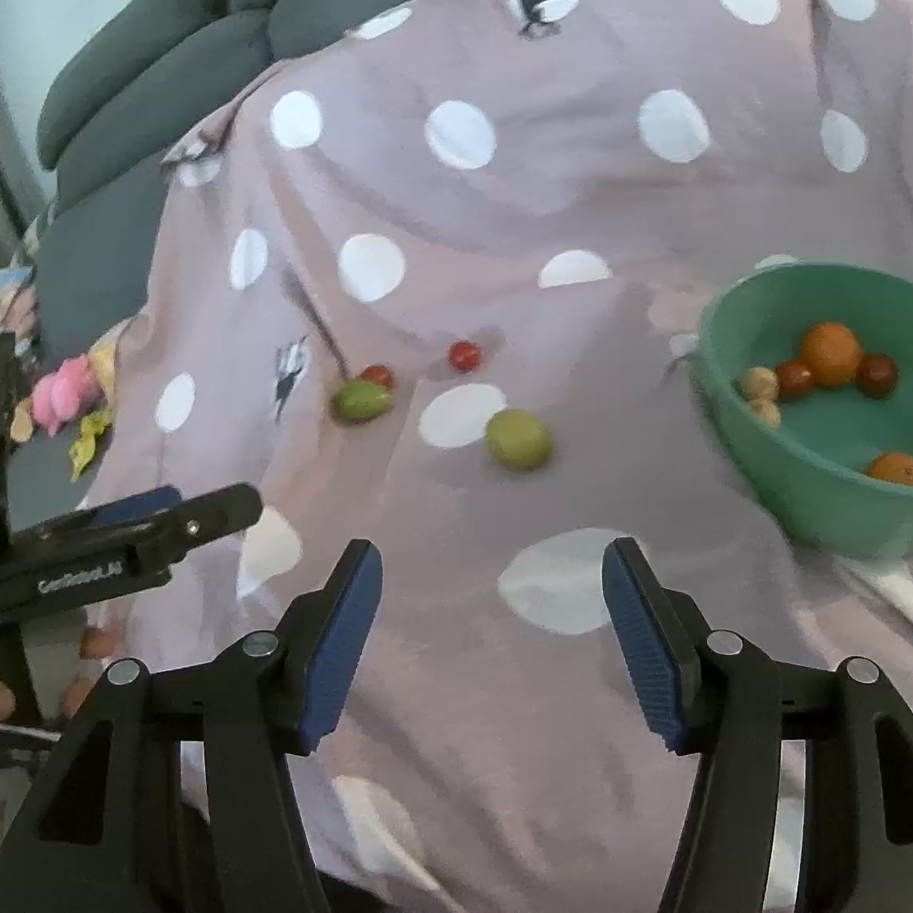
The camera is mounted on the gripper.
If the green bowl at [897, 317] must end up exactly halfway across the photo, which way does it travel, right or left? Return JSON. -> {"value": "left"}
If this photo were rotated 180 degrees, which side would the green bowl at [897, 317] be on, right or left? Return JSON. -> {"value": "left"}
